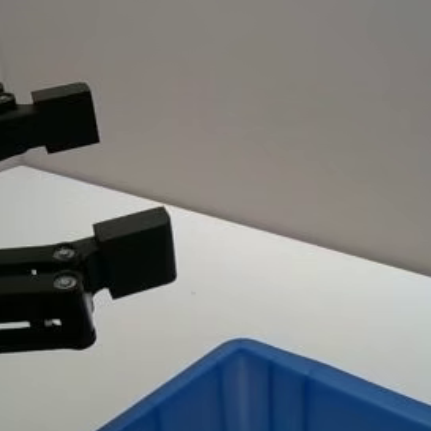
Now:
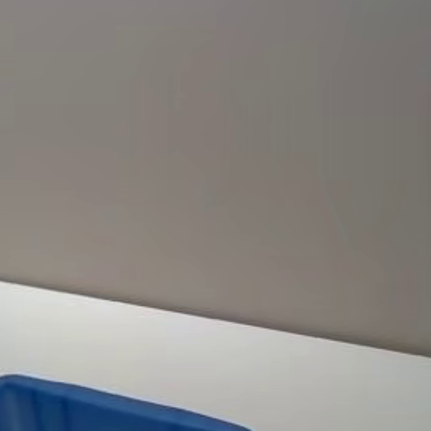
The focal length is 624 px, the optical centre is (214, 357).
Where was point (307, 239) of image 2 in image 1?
out of view
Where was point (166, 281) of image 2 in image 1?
[421, 238]
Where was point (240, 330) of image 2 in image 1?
out of view
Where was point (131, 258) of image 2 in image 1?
[382, 206]
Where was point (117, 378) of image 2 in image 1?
[355, 349]
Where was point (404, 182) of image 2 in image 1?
out of view
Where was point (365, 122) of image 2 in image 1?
out of view
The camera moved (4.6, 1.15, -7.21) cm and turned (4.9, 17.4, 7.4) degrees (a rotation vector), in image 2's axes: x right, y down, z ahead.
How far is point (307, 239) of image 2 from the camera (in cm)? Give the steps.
Same point in image 1: out of view, so can't triangulate
Depth by eye ≈ 54.8 cm
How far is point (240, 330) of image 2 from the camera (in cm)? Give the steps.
Same point in image 1: out of view, so can't triangulate
Depth by eye ≈ 58.6 cm
